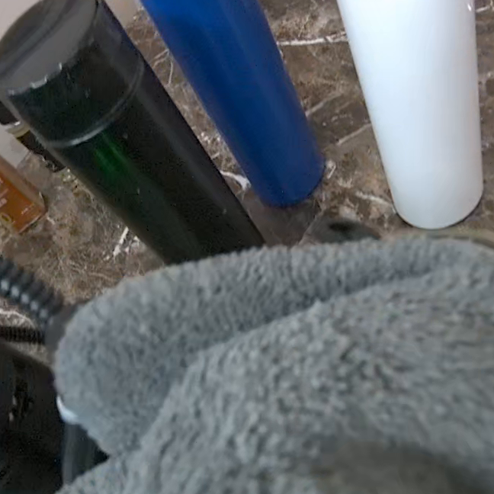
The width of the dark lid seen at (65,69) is 6 cm.
